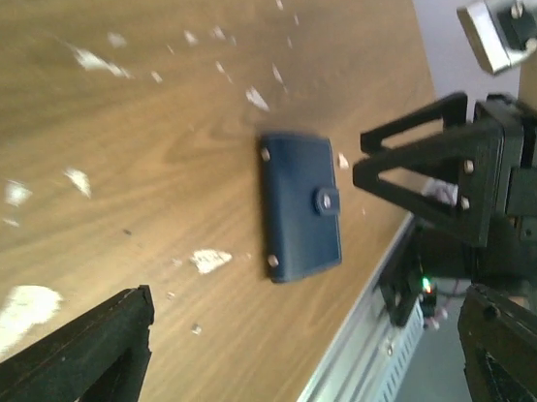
1. Determine whether the card holder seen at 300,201 is within 17 inches of the end-effector fingertips. Answer yes or no.
Yes
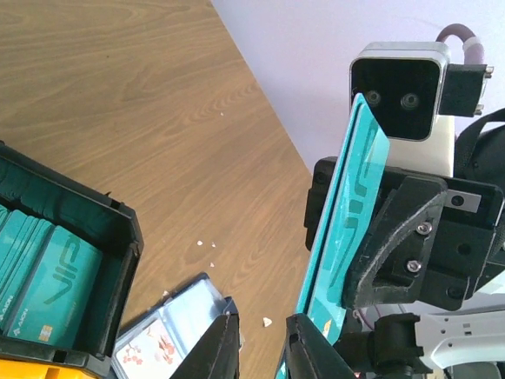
2. Determine whether the credit card seen at 48,313 is within 20 inches of the end-effector fingertips. Answer yes or no.
Yes
